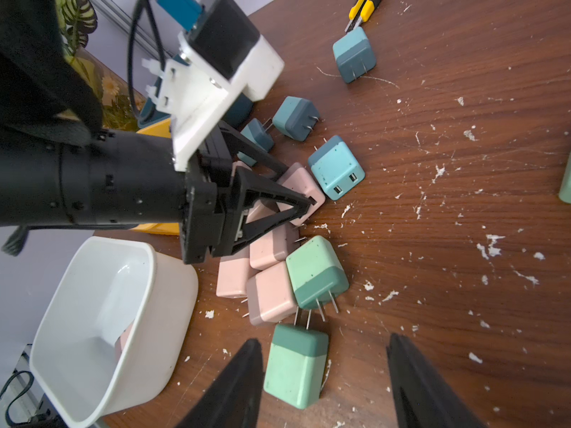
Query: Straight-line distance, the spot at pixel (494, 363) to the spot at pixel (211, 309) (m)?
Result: 0.274 m
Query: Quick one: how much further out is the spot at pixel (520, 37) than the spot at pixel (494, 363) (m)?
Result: 0.066 m
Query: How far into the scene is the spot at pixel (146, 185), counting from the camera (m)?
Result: 0.167 m
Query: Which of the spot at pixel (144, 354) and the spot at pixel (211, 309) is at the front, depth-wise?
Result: The spot at pixel (144, 354)
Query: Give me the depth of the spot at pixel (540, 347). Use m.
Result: 0.120 m
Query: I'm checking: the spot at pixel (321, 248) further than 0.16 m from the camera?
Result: Yes
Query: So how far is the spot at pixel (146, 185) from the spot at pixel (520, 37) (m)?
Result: 0.338 m
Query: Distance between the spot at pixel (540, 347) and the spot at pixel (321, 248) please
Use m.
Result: 0.152 m
